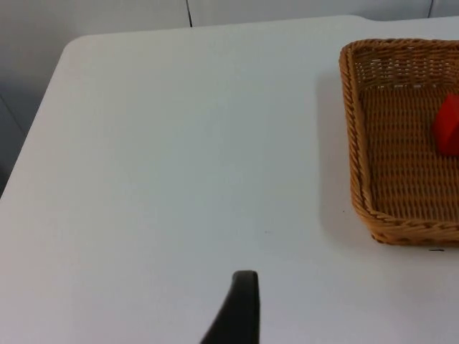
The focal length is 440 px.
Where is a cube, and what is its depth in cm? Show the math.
Pixel: (448, 127)
Edges: (445, 99), (445, 155)
Size in the image = 155 − 99 = 56 px
True size ≈ 6.1 cm
Depth = focal length × true size / size in the image = 440 × 6.1 / 56 = 47.9 cm
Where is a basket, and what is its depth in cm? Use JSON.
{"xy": [355, 142], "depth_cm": 45.3}
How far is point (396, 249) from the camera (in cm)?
44.3
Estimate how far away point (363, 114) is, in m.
0.557
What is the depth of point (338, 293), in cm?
41.8
